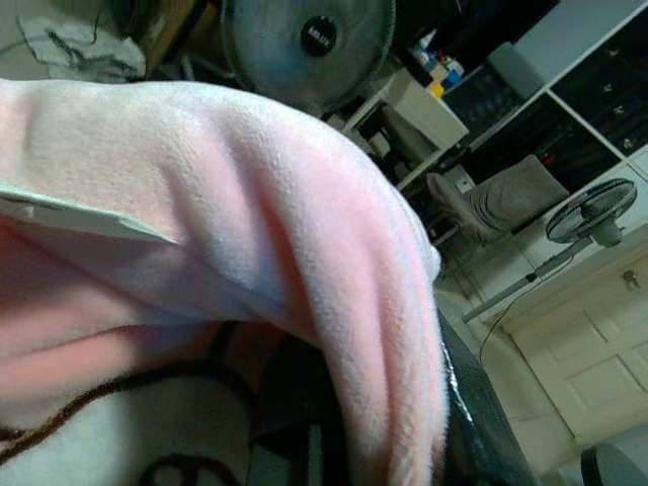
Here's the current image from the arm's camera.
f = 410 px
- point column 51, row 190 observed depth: 0.068 metres.
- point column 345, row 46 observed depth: 1.032 metres.
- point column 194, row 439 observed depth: 0.091 metres.
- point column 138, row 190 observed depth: 0.067 metres.
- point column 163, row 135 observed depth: 0.067 metres.
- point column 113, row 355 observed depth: 0.085 metres.
